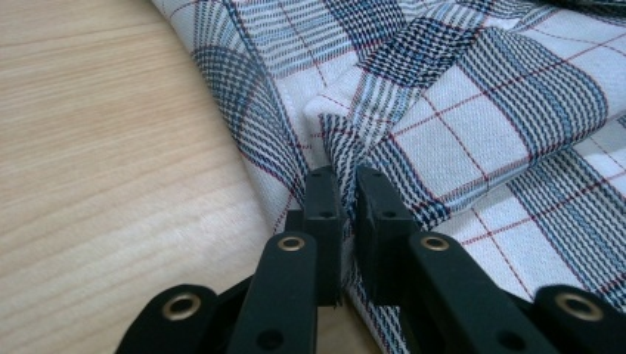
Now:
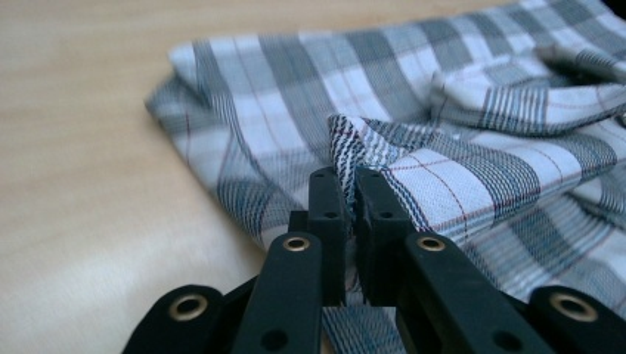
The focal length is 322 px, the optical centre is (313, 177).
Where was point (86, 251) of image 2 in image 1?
[38, 255]
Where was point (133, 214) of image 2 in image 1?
[108, 196]
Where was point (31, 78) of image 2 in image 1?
out of view
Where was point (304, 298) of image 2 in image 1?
on the gripper
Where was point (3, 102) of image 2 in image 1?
out of view
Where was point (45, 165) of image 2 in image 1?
out of view
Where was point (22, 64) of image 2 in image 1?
out of view
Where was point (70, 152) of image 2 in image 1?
[23, 105]
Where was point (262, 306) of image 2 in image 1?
on the gripper
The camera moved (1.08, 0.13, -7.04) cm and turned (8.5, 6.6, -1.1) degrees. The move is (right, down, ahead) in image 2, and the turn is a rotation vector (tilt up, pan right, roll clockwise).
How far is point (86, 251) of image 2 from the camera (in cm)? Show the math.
Match in image 1: (38, 255)
Lens distortion: small
With the camera's turn undone = (38, 255) rotated by (-8.5, -6.6, 1.1) degrees = (-53, 314)
Shift in x = -53 - 86 = -139 px
Pixels from centre = -53 - 313 = -366 px
Depth = (focal length * move right - pixels from centre * move ahead) / shift = (322 * 1.08 - (-366) * (-7.04)) / (-139) = (347.76 - 2576.64) / (-139) = -2228.88 / (-139) = 16.0 cm
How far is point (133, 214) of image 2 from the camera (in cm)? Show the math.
Match in image 1: (108, 196)
Lens distortion: small
With the camera's turn undone = (108, 196) rotated by (-8.5, -6.6, 1.1) degrees = (46, 244)
Shift in x = 46 - 133 = -87 px
Pixels from centre = 46 - 313 = -267 px
Depth = (focal length * move right - pixels from centre * move ahead) / shift = (322 * 1.08 - (-267) * (-7.04)) / (-87) = (347.76 - 1879.68) / (-87) = -1531.92 / (-87) = 17.6 cm
